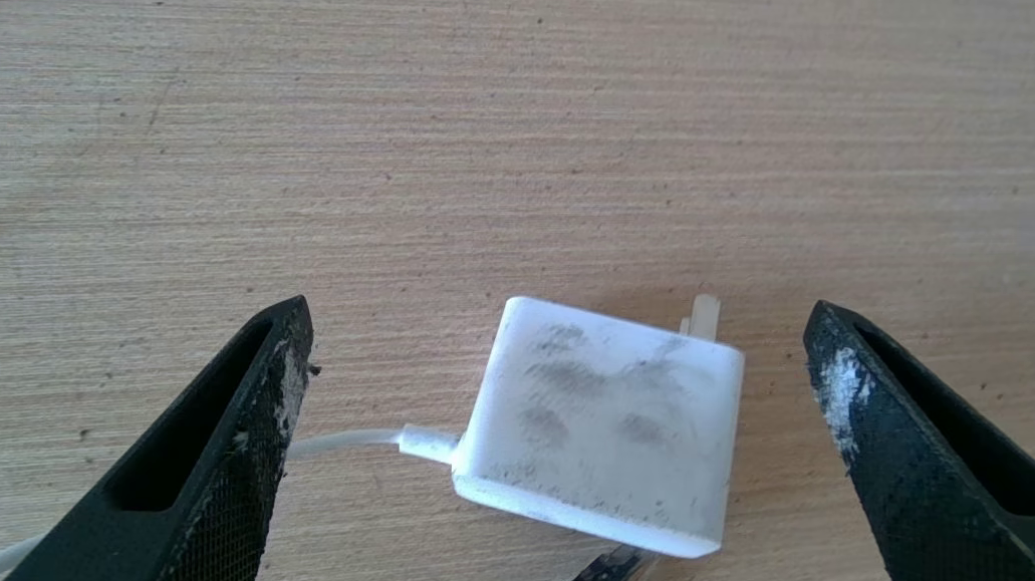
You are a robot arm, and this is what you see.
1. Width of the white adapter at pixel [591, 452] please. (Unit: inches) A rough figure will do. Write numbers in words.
two inches
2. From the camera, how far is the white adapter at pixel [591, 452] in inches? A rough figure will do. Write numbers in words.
six inches
